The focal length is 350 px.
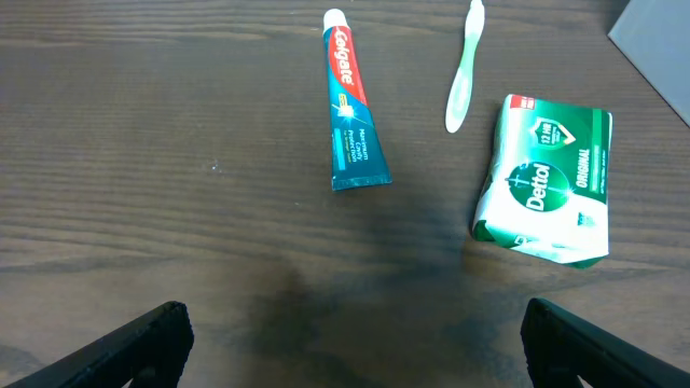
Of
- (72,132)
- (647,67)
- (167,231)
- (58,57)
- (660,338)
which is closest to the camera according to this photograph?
(660,338)

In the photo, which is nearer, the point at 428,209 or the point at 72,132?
the point at 428,209

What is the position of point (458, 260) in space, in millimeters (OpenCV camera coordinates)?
(58, 34, 181)

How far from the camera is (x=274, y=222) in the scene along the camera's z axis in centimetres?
20.0

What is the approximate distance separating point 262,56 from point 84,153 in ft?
0.462

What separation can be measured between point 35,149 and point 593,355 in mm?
322

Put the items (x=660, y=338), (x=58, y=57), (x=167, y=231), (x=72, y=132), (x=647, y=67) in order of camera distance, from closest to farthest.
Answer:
(x=660, y=338)
(x=167, y=231)
(x=647, y=67)
(x=72, y=132)
(x=58, y=57)

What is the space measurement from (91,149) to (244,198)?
12.1cm

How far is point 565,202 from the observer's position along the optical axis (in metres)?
0.160

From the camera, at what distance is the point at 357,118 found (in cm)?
21.3

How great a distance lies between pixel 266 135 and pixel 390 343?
14.7 cm

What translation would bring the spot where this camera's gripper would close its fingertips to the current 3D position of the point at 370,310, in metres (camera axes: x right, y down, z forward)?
(0.012, 0.024, 0.078)

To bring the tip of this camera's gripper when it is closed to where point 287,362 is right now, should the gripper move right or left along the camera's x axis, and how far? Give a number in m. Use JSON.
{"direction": "left", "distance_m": 0.028}

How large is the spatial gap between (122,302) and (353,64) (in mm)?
195

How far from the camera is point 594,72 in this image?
0.764ft

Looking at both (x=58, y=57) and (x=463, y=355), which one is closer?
(x=463, y=355)

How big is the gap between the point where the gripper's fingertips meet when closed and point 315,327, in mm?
84

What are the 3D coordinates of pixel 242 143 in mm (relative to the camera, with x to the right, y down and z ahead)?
(-69, -33, 228)

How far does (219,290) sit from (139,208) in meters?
0.077

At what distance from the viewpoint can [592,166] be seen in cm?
16.7

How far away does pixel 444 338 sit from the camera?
165 mm

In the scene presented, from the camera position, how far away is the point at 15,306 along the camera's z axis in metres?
0.188

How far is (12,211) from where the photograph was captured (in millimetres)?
217

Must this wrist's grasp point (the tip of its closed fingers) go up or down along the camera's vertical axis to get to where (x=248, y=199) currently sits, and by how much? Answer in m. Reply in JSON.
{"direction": "up", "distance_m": 0.031}

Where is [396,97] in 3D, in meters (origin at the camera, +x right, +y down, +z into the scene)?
(0.033, -0.066, 0.236)

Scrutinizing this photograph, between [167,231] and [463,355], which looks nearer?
[463,355]

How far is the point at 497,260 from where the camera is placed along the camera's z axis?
0.180 meters
